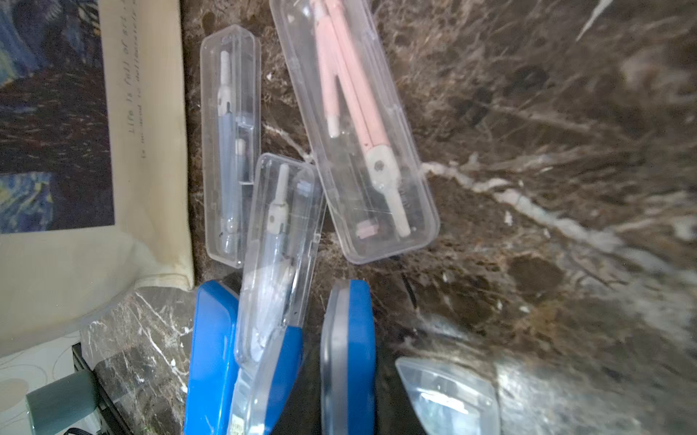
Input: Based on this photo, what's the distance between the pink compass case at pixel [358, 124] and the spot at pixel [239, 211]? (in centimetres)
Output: 9.9 cm
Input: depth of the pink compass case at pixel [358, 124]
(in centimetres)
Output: 11.2 cm
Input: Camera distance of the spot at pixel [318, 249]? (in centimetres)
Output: 14.4 cm
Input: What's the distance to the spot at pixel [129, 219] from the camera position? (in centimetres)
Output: 16.9 cm
